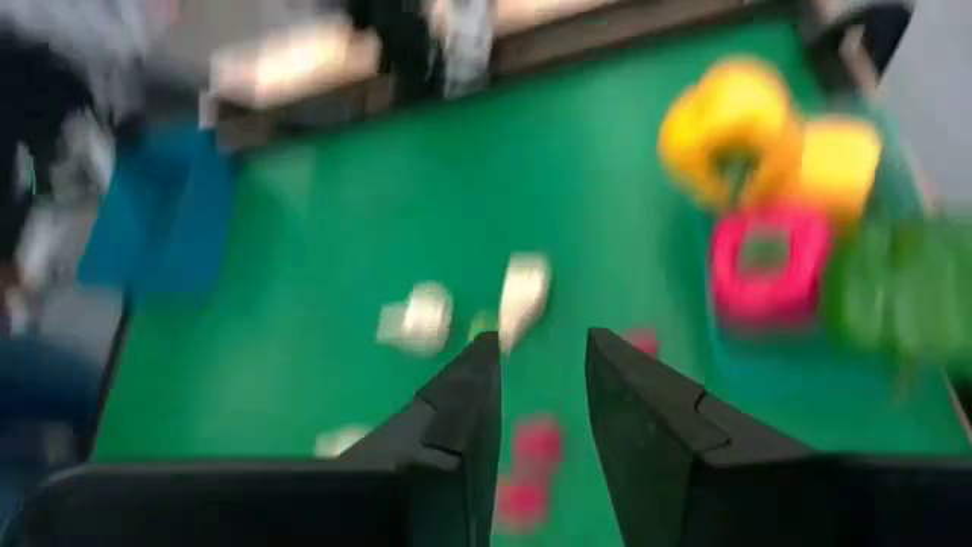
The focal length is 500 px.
From the lens, the glossy yellow toy bell pepper at (731, 119) is about 29 cm away.
Along where the gripper points, the separation between its tips and the red pepper at (770, 242) is 19 cm.
Relative to the end effector, the red pepper at (770, 242) falls on the right.
In the eye-in-hand camera, the up/down gap between the gripper's aim and the glossy yellow toy bell pepper at (731, 119) is 4 cm up.
The side offset from the fingertips to the glossy yellow toy bell pepper at (731, 119) works out to 13 cm to the right.
